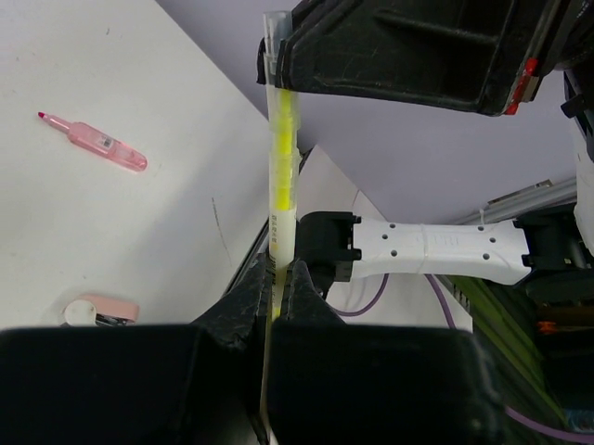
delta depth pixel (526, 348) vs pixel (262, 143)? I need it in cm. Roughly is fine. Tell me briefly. About 244 cm.
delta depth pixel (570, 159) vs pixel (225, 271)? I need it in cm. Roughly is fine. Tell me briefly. About 10 cm.
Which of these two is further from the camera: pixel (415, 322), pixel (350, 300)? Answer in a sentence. The farther one is pixel (415, 322).
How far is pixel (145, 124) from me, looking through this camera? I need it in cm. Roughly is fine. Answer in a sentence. The depth is 47 cm.
